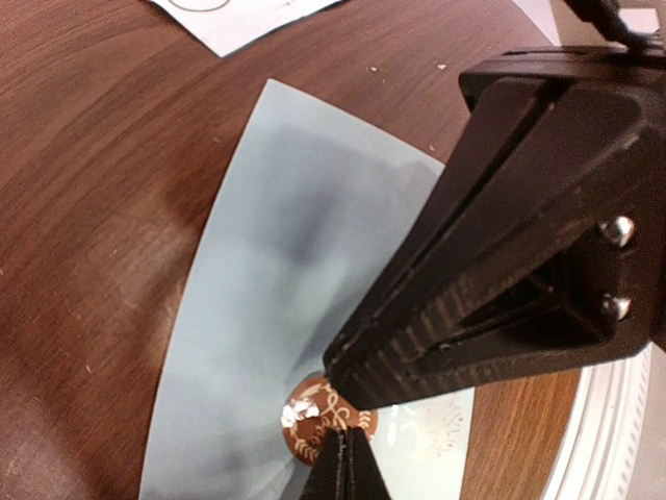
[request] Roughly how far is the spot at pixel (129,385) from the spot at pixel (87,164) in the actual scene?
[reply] ~6.7 centimetres
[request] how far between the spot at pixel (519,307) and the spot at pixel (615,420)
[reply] ~20.2 centimetres
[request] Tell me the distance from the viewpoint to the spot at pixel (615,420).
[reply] ~17.6 centimetres
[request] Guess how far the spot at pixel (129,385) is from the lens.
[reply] ~7.7 centimetres
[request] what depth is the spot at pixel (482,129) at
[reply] ~6.6 centimetres
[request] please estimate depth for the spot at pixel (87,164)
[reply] ~8.6 centimetres
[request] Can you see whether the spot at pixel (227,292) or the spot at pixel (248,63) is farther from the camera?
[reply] The spot at pixel (248,63)
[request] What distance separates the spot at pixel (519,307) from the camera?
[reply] ~8.0 centimetres
